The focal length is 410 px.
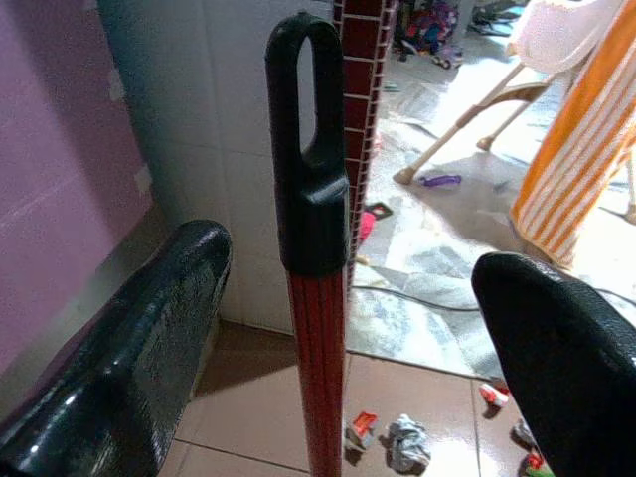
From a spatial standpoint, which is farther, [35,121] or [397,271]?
[397,271]

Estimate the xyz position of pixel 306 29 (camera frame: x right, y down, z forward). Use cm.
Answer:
(-0.3, -4.7, 9.0)

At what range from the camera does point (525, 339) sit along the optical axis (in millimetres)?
81

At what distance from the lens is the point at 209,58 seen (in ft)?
1.995

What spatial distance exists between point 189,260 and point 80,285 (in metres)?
0.522

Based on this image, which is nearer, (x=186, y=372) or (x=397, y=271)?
(x=186, y=372)

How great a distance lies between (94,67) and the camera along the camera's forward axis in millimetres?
488

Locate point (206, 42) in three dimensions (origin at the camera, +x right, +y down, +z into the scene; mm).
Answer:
(-170, -290, 594)

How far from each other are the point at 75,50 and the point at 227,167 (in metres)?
0.311

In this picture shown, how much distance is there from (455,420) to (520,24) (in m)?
1.055

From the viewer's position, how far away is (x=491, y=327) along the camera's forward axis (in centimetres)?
9.7

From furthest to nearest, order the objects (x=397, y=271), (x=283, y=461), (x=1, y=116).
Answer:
1. (x=397, y=271)
2. (x=283, y=461)
3. (x=1, y=116)

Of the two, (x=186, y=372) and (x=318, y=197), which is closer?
(x=186, y=372)

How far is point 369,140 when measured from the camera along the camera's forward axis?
2.074 ft

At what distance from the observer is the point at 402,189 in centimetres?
152.7

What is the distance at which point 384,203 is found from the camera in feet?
4.772

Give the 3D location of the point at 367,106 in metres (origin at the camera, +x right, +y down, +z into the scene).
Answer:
(0.068, -0.194, 0.595)

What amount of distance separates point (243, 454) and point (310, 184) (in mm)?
856

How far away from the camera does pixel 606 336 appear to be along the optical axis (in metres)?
0.062

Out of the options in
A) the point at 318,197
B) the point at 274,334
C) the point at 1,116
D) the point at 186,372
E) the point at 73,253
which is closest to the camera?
the point at 186,372

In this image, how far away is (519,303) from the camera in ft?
0.276

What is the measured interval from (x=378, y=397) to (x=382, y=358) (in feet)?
0.336

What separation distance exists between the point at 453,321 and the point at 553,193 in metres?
0.473
